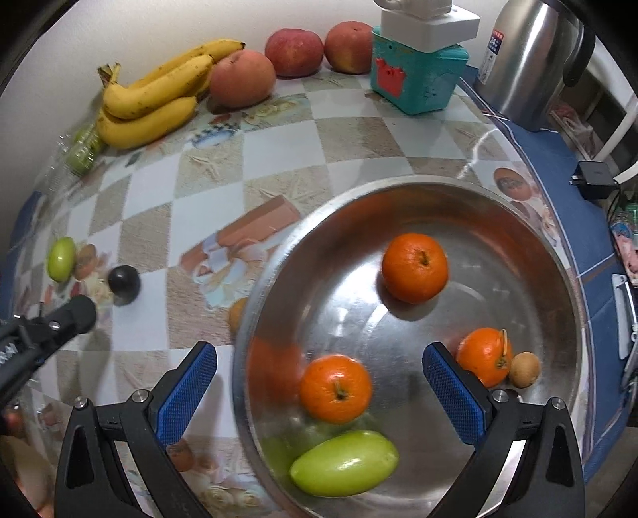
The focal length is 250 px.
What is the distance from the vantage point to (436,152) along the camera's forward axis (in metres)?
0.181

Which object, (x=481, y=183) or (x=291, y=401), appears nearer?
(x=291, y=401)

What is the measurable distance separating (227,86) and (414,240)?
0.228m

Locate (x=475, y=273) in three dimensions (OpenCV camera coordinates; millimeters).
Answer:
(112, 0, 148)

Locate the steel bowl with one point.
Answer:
(530, 231)

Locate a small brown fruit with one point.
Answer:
[526, 369]

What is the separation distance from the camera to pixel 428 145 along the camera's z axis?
0.184 meters

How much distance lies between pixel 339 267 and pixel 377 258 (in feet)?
0.087

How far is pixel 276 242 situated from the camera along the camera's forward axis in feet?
0.531

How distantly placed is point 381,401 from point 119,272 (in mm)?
201

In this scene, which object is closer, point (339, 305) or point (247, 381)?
point (247, 381)

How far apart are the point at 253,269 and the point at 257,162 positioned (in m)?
0.094

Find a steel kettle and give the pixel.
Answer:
[530,59]

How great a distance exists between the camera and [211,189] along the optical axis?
0.179 metres

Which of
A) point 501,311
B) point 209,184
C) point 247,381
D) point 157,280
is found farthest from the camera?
point 209,184

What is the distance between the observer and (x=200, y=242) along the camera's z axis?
16.6 centimetres

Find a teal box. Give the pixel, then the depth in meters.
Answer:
[414, 80], 0.157 meters

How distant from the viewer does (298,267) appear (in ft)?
0.426

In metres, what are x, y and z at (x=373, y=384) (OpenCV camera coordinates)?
(0.033, 0.065, 0.132)

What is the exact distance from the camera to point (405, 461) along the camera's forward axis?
0.114 metres

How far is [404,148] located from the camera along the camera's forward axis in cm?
18.3

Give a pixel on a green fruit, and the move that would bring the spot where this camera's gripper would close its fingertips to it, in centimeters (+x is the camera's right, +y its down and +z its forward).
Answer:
[344, 464], offset (1.2, 5.4, -4.0)
